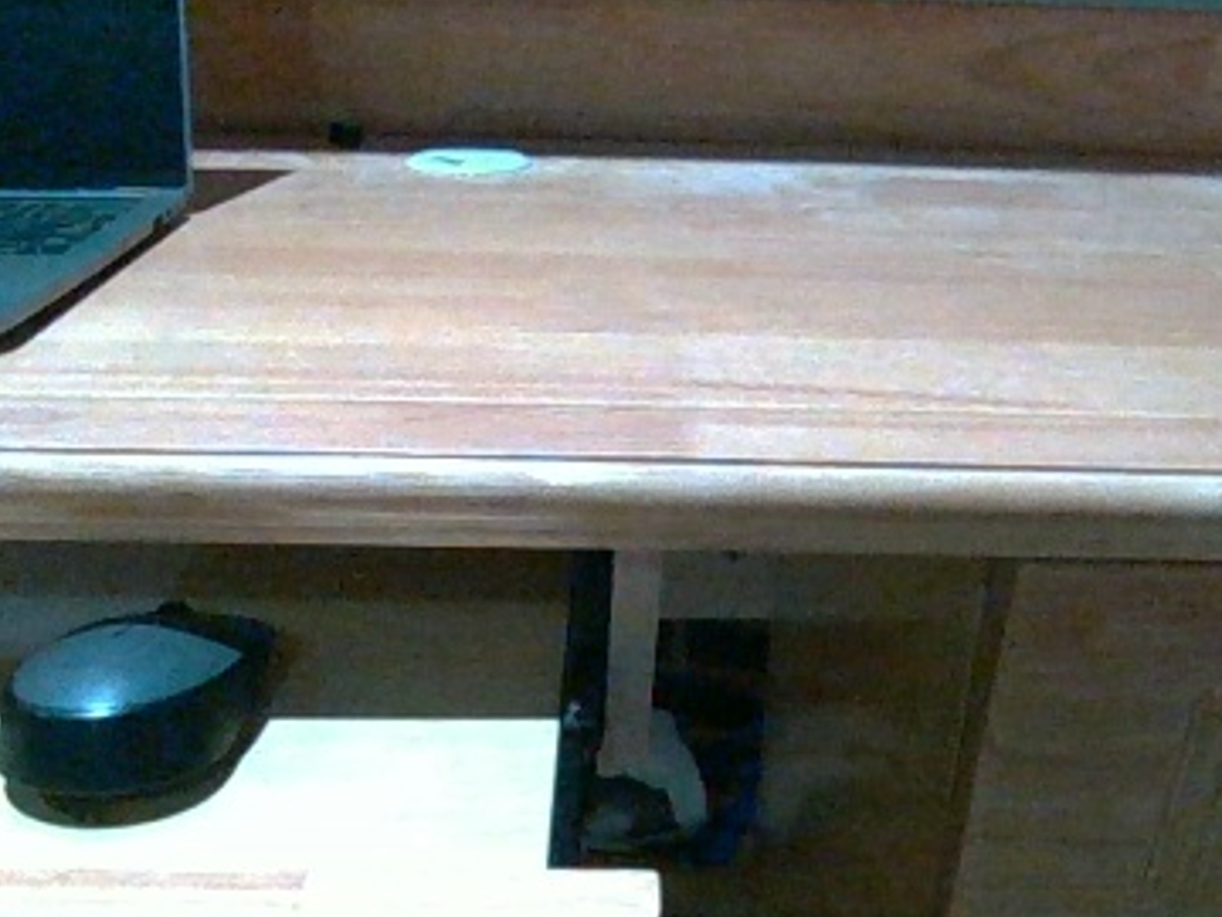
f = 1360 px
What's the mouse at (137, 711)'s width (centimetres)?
6.6 centimetres.
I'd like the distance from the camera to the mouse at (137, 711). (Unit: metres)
0.335 metres.
